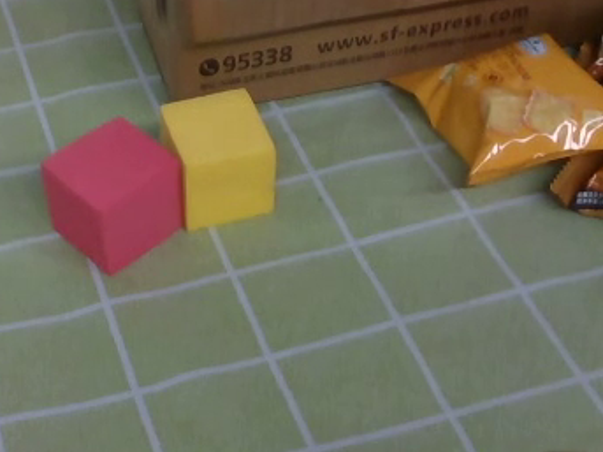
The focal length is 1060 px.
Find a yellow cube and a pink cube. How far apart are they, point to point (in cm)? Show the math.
Yellow cube: pixel (220, 141), depth: about 40.1 cm
Pink cube: pixel (115, 182), depth: about 38.7 cm
Difference in the image plane: about 4.2 cm
Depth difference = 40.1 - 38.7 = 1.4 cm
Total distance = sqrt(difference in the image plane^2 + depth difference^2) = sqrt(4.2^2 + 1.4^2) = 4.4 cm
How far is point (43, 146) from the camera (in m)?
0.457
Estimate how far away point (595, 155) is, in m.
0.418
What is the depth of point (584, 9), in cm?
47.2
